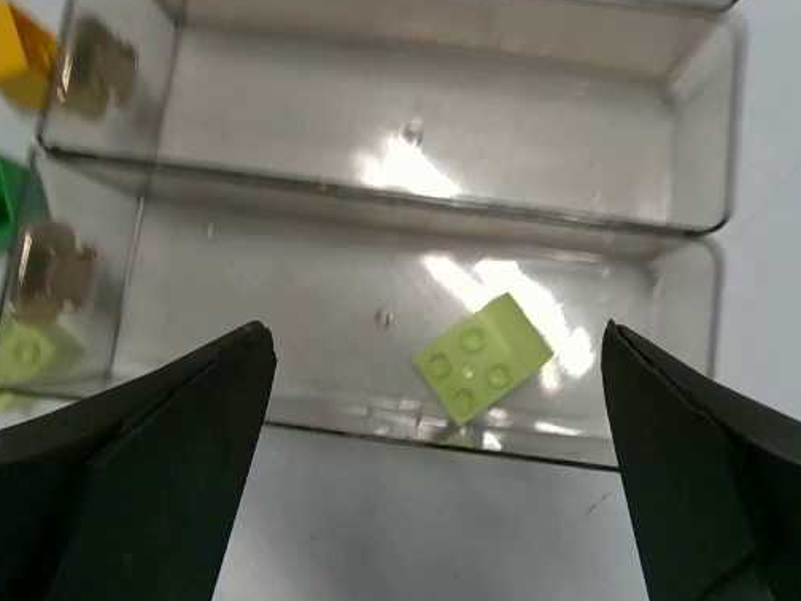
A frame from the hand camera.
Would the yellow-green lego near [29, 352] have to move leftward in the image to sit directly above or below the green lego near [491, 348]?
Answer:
No.
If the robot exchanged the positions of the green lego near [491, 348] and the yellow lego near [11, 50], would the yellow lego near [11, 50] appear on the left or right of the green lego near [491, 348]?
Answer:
Right.
